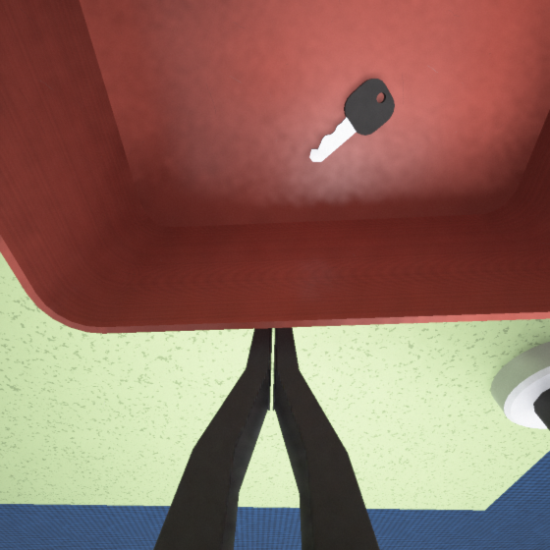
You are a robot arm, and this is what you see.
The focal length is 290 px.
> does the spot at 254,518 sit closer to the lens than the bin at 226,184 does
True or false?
False.
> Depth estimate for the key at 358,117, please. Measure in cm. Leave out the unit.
13.1
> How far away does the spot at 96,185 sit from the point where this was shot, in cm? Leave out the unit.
11.8
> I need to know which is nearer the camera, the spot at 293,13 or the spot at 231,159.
spot at 293,13
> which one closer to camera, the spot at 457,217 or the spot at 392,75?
spot at 392,75
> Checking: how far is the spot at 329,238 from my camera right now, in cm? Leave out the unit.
14.2
